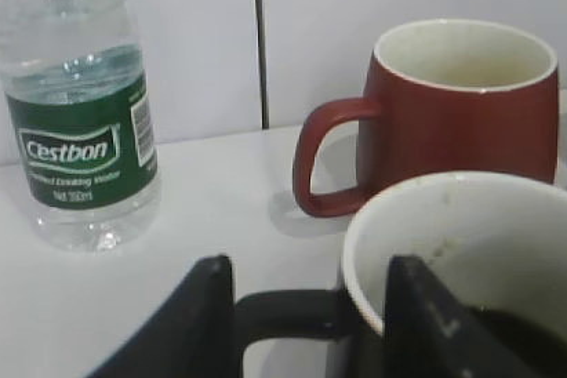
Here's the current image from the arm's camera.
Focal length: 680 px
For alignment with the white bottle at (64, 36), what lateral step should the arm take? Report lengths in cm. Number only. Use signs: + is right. -9.4
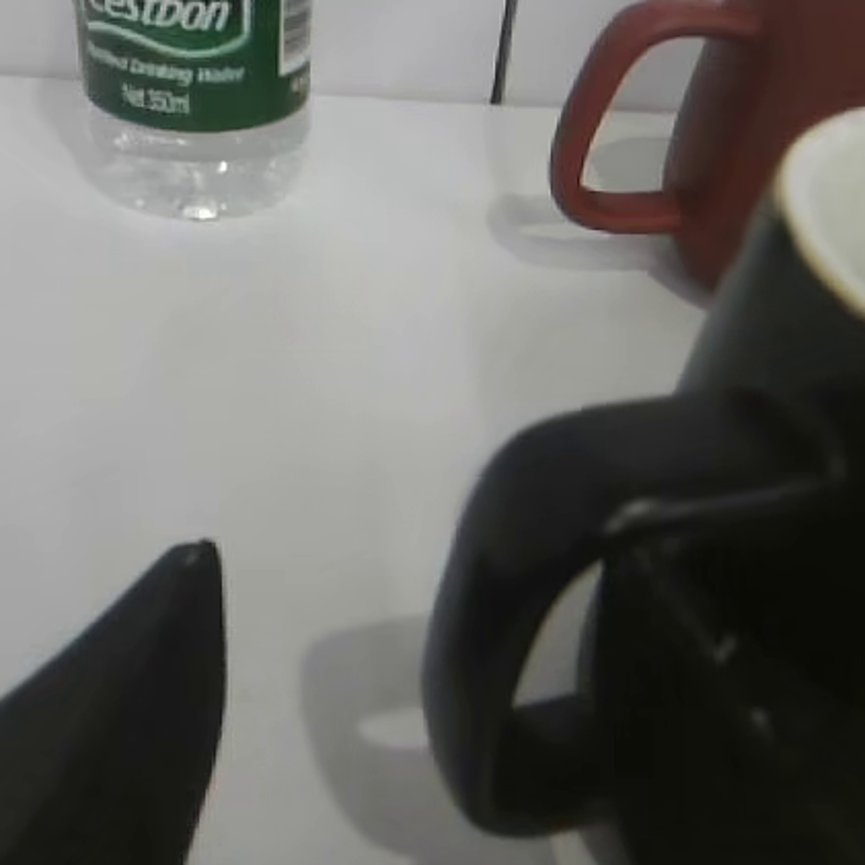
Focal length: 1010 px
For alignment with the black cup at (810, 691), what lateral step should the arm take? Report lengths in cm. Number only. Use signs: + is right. 3.4
